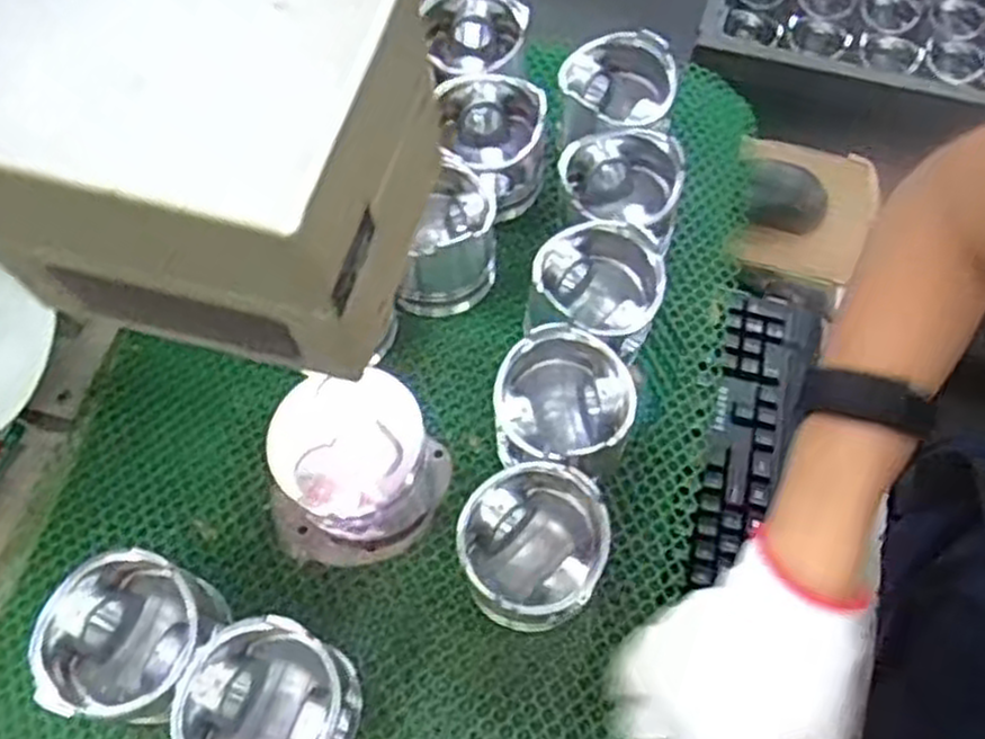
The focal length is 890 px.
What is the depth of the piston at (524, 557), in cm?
56.1
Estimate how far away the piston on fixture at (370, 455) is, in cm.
56.8
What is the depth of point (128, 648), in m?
0.49
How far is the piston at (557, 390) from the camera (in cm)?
60.0
